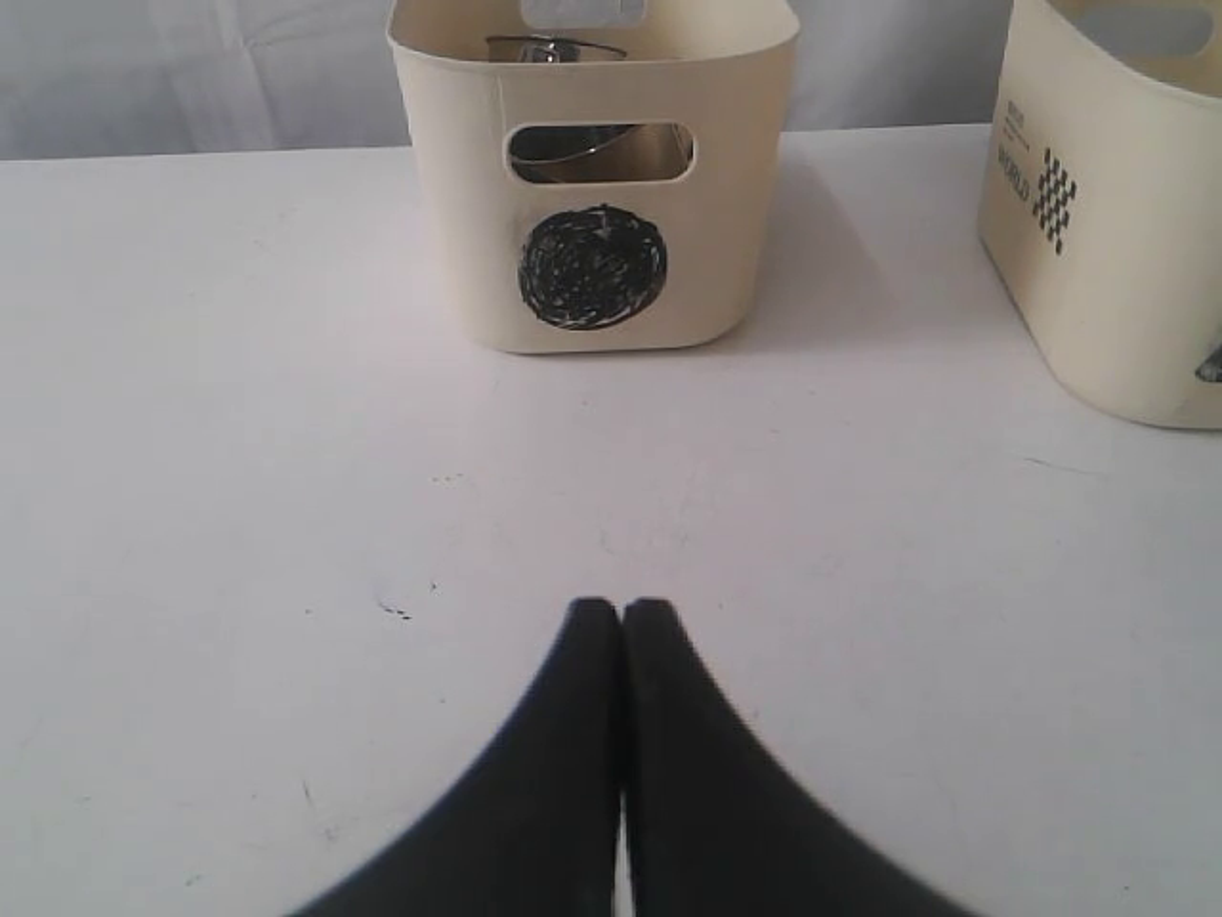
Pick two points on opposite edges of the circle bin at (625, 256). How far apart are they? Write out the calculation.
True size ≈ 15.5 cm
Edge pixels: (421, 176), (774, 176)
Apparent size = 774 - 421 = 353 px
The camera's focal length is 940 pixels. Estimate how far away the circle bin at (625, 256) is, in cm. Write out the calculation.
Distance from the camera = focal length · true size / apparent size = 940 · 15.5 / 353 = 41.3 cm
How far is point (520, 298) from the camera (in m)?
0.430
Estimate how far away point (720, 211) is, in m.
0.411
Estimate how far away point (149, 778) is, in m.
0.277
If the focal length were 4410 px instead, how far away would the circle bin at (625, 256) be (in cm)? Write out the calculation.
Distance from the camera = focal length · true size / apparent size = 4410 · 15.5 / 353 = 193.6 cm
